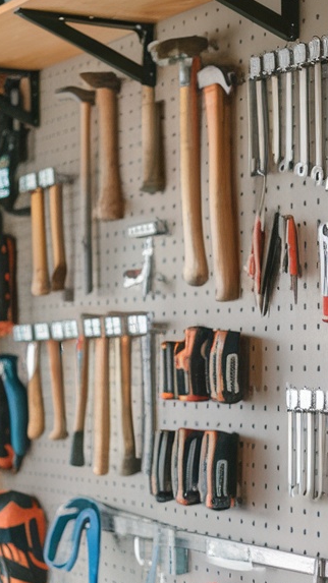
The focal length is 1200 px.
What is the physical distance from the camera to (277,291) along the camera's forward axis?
282cm

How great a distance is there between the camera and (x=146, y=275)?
330cm

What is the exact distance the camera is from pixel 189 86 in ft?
9.91

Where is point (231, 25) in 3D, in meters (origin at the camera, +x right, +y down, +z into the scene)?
(0.17, -0.65, 3.01)

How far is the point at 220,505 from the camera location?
2.84 meters

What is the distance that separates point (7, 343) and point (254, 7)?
1885 mm

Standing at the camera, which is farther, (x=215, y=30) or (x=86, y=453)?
(x=86, y=453)

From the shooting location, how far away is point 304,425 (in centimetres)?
268

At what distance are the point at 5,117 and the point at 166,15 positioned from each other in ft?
3.50

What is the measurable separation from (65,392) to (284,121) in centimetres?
139

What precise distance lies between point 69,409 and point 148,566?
687 mm

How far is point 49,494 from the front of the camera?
12.7ft

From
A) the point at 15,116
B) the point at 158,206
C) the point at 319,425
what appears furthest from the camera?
the point at 15,116

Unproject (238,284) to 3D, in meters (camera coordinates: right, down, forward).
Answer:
(0.18, -0.02, 2.94)

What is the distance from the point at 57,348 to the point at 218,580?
1.07m

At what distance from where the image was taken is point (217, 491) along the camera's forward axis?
2.85 metres

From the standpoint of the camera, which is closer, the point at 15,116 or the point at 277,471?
the point at 277,471

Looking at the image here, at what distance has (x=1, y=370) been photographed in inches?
160

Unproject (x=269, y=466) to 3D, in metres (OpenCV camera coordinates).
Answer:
(0.25, 0.42, 2.81)

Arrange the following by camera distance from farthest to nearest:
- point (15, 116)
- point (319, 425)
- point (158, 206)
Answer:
1. point (15, 116)
2. point (158, 206)
3. point (319, 425)

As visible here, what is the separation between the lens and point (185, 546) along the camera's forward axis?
310cm

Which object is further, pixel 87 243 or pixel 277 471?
pixel 87 243

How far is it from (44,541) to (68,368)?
582 millimetres
